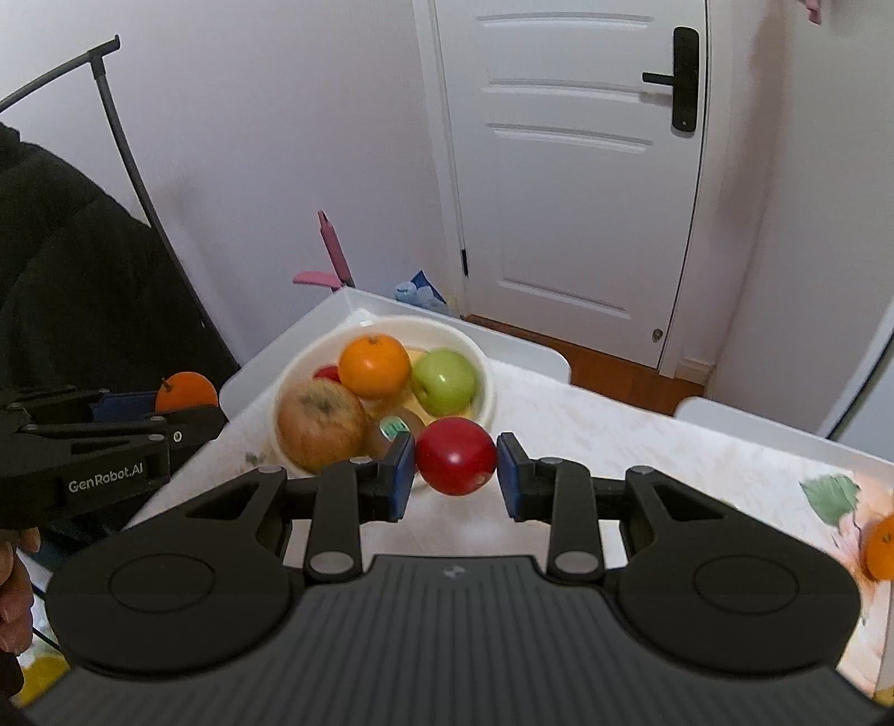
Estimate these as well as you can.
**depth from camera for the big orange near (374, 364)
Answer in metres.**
0.328 metres

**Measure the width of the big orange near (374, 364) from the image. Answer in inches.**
2.4 inches

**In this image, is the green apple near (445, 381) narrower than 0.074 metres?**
Yes

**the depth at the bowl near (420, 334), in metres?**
0.413 metres

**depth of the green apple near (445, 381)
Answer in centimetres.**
33.2 centimetres

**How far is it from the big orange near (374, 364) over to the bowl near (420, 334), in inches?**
3.7 inches

